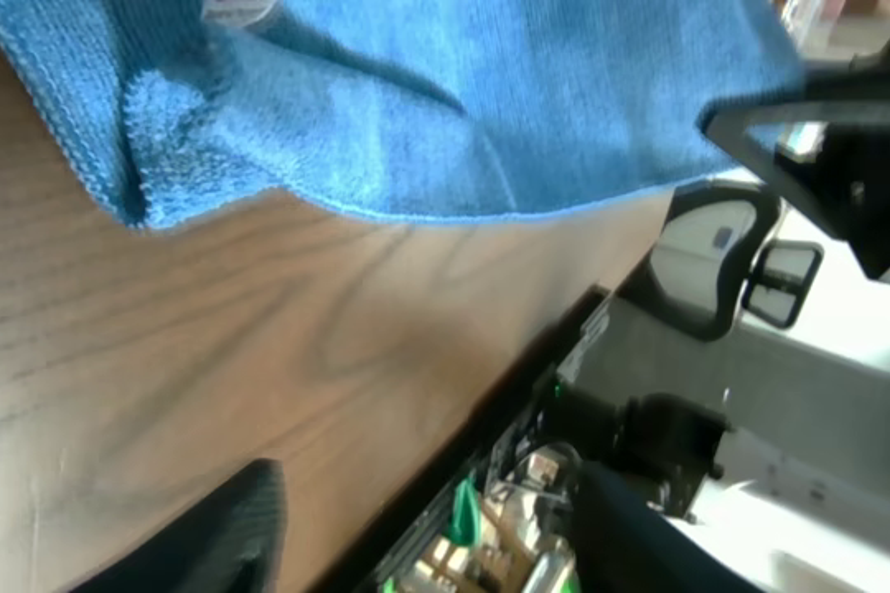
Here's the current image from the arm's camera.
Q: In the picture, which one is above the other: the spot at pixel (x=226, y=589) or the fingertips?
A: The fingertips
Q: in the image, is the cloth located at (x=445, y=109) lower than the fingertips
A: Nope
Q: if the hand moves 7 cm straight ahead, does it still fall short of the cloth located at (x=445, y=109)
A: Yep
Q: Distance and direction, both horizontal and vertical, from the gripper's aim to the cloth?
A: Right: 1.1 cm, up: 4.6 cm
